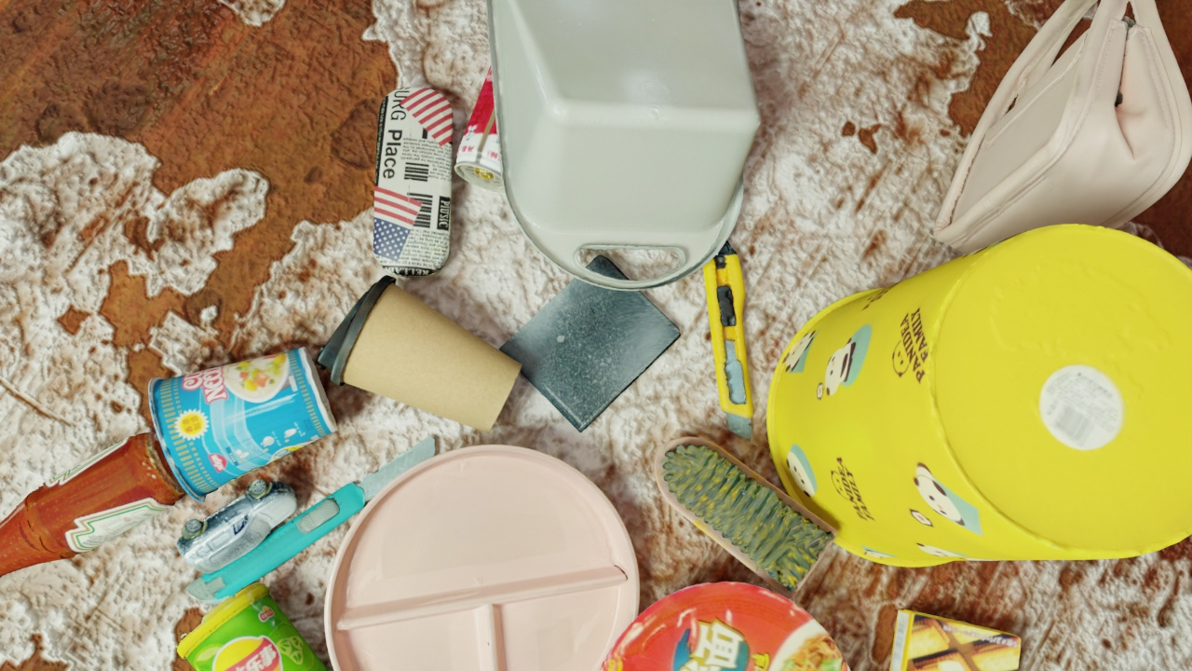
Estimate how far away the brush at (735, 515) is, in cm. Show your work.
Edge pixels: (658, 453), (814, 566)
Physical size parallel to the image plane ~ 14.8 cm
Apparent size = sqrt((814 - 658)**2 + (566 - 453)**2) = 193 px
Focal length ~ 850 px
Distance = focal length * physical size / apparent size = 850 * 14.8 / 193 = 65.2 cm
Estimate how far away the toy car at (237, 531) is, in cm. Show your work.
Edge pixels: (182, 558), (293, 489)
Physical size parallel to the image plane ~ 9.9 cm
Apparent size = sqrt((293 - 182)**2 + (558 - 489)**2) = 131 px
Distance = focal length * physical size / apparent size = 850 * 9.9 / 131 = 64.2 cm
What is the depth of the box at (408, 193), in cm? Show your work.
Edge pixels: (415, 88), (411, 276)
Physical size parallel to the image plane ~ 15.5 cm
Apparent size = sqrt((415 - 411)**2 + (276 - 88)**2) = 188 px
Distance = focal length * physical size / apparent size = 850 * 15.5 / 188 = 70.1 cm
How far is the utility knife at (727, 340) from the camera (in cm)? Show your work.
Edge pixels: (722, 246), (745, 438)
Physical size parallel to the image plane ~ 15.9 cm
Apparent size = sqrt((745 - 722)**2 + (438 - 246)**2) = 193 px
Distance = focal length * physical size / apparent size = 850 * 15.9 / 193 = 70.0 cm
